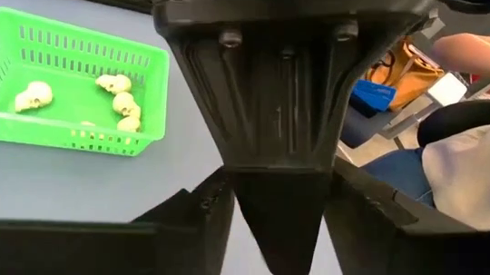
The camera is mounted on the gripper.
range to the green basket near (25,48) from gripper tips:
291 mm
